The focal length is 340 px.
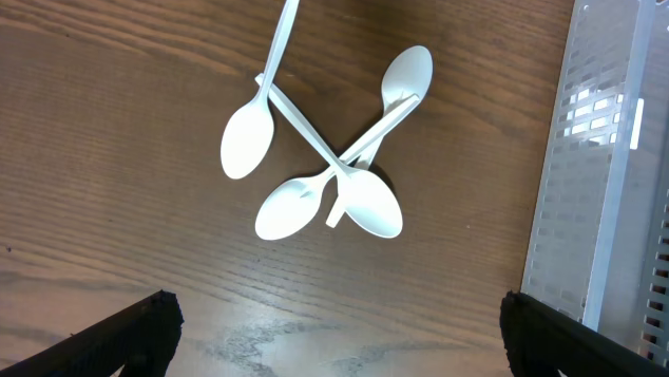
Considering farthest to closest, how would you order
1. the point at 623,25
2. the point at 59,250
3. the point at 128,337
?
the point at 59,250 > the point at 623,25 > the point at 128,337

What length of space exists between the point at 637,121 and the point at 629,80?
121mm

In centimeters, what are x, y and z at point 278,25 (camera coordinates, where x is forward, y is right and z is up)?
(28.0, -4.6, 13.3)

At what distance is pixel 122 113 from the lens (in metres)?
0.274

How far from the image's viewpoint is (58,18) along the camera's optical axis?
0.272m

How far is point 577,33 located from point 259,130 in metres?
0.275

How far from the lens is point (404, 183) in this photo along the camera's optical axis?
285mm

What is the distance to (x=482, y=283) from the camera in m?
0.288

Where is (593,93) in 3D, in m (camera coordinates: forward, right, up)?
(0.242, 0.186, 0.068)

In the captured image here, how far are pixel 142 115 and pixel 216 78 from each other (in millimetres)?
66

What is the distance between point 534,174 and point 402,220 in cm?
12.2

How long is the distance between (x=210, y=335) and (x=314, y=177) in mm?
153

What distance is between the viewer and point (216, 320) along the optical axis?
276 millimetres

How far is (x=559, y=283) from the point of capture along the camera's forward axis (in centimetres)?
23.4

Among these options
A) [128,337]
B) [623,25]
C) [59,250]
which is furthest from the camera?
[59,250]

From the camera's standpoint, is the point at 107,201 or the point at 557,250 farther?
the point at 107,201

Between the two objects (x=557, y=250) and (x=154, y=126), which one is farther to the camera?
(x=154, y=126)

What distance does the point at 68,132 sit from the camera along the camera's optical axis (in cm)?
27.2

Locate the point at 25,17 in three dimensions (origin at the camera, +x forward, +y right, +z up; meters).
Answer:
(0.271, -0.244, 0.135)

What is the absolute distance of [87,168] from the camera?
0.272 meters

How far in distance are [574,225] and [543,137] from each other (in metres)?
0.094

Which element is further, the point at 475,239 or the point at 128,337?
the point at 475,239

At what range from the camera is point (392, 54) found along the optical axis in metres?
0.286
